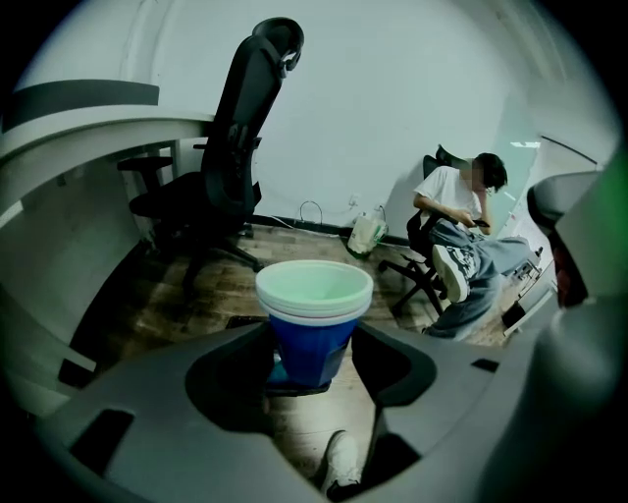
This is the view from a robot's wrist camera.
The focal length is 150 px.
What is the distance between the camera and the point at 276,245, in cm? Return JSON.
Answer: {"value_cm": 106.8}
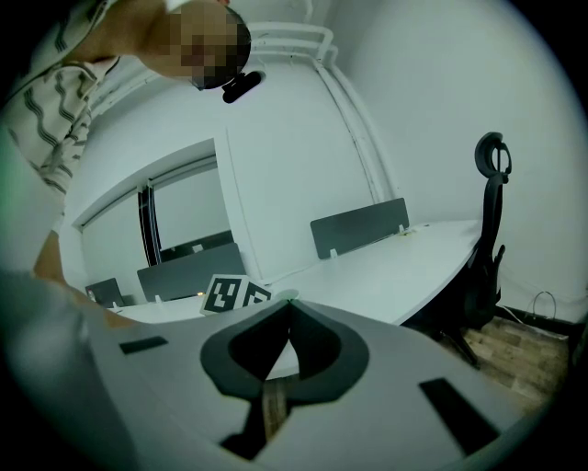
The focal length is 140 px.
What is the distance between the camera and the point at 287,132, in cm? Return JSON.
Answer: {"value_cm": 90.5}
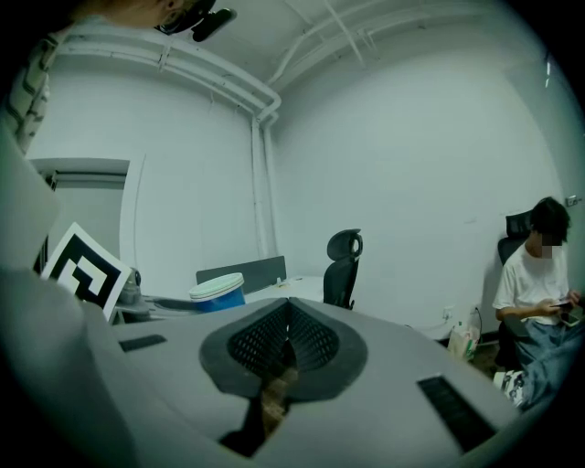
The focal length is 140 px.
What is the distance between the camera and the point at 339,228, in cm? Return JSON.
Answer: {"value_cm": 116.6}
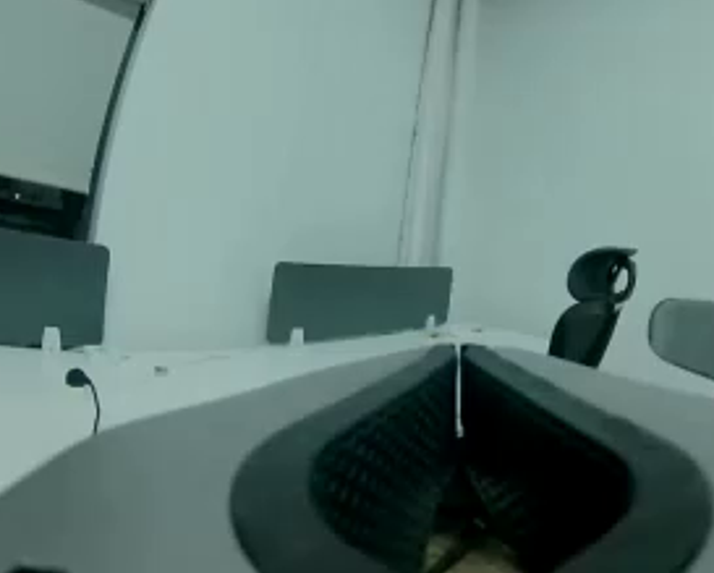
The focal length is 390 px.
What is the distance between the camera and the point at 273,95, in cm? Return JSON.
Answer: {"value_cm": 116.7}
